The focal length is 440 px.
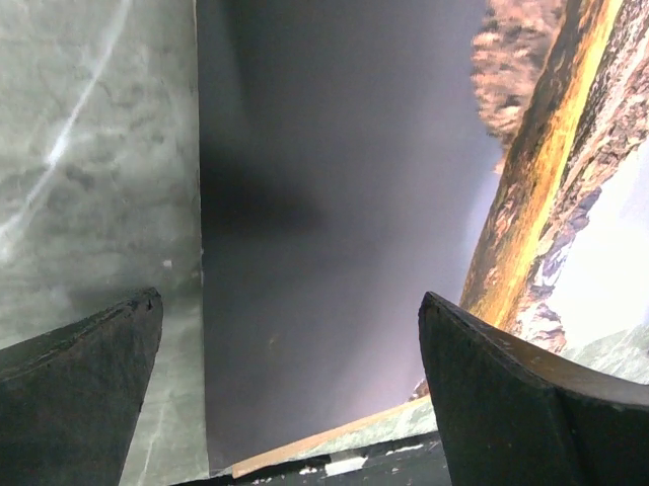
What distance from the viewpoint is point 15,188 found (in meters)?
0.114

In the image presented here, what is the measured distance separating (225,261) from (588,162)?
0.185m

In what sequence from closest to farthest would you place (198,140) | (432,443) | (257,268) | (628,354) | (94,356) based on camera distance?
(94,356)
(198,140)
(257,268)
(432,443)
(628,354)

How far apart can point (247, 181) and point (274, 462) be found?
157 millimetres

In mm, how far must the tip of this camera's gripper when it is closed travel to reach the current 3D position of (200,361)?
52

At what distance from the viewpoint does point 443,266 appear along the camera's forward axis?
21.1cm

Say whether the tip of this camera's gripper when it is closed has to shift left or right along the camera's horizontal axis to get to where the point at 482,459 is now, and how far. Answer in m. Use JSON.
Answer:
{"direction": "right", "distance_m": 0.046}

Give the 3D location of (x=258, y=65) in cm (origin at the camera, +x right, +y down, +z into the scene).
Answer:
(-2.0, -5.3, 12.9)

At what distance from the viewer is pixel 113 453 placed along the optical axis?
0.360 ft

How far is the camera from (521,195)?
0.210m

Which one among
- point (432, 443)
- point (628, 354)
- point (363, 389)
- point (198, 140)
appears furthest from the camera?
point (628, 354)

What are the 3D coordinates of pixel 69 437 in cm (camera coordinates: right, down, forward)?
(-5.4, 4.1, 8.9)

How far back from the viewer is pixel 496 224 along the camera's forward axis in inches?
8.34

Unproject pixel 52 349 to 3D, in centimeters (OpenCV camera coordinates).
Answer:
(-5.6, 2.2, 8.7)

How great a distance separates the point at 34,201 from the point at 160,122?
1.63 inches

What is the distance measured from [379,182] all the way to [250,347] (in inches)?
3.34

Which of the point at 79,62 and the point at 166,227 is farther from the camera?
the point at 166,227

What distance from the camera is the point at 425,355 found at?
140mm

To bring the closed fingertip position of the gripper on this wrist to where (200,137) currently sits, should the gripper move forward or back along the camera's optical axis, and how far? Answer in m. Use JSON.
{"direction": "back", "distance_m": 0.018}

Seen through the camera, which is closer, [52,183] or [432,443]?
[52,183]

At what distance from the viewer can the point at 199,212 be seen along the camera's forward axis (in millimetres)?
142

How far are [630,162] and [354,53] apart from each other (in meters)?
0.182

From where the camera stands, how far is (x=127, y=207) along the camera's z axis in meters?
0.130

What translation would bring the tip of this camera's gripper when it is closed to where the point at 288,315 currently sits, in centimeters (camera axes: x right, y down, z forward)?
(-0.3, 1.2, 3.2)

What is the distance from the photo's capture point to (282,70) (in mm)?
133

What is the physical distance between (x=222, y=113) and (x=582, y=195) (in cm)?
19.4
